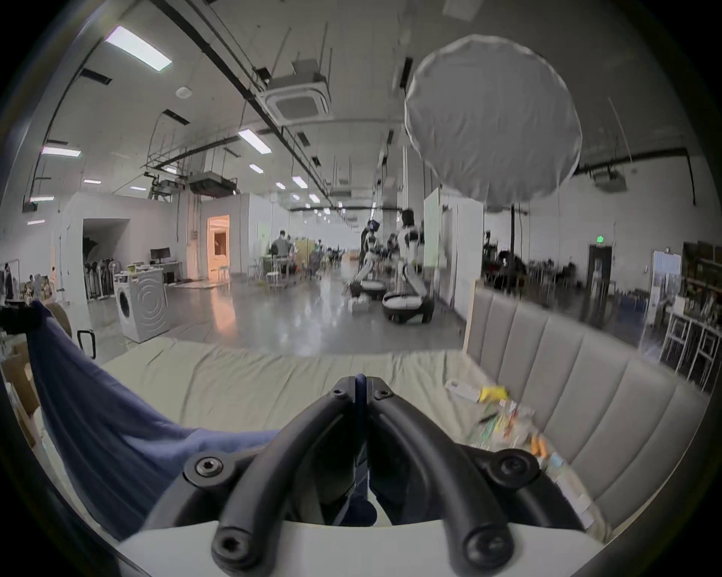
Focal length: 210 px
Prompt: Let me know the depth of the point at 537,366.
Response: Around 49.1 cm

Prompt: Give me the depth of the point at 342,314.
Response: Around 328.4 cm

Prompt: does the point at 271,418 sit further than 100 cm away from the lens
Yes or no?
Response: No

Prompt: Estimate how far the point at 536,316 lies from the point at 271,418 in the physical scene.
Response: Around 91.7 cm

